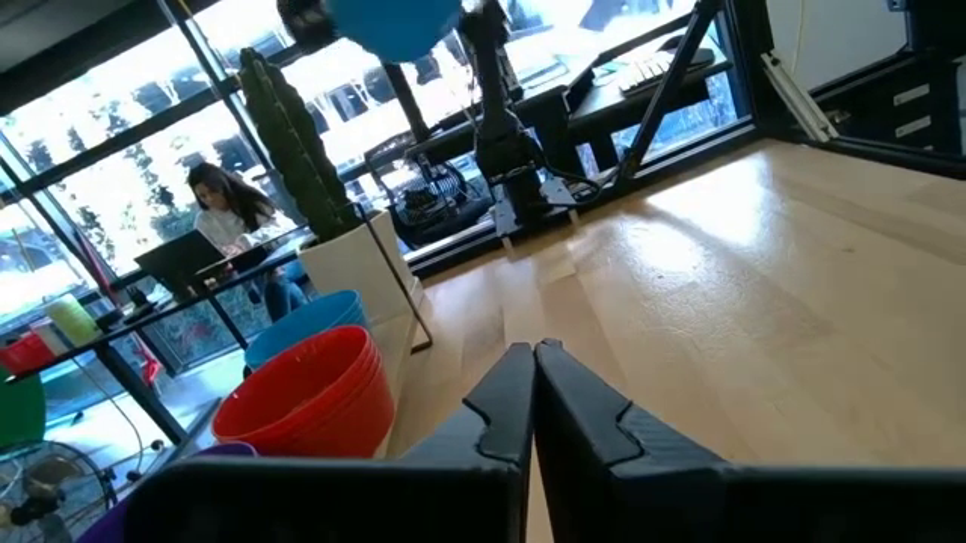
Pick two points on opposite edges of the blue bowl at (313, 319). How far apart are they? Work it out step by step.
Real size: about 12.0 cm
Edge pixels: (247, 348), (361, 306)
Size in pixels = sqrt((361 - 247)^2 + (348 - 306)^2) = 121 px
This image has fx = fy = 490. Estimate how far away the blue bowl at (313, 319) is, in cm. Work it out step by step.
Depth = focal length * real size / size in pixels = 490 * 12.0 / 121 = 48.6 cm
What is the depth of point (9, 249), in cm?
323.4
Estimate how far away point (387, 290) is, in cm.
62.5
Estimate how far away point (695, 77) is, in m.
0.993
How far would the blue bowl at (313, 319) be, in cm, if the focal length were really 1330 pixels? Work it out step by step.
Depth = focal length * real size / size in pixels = 1330 * 12.0 / 121 = 131.9 cm
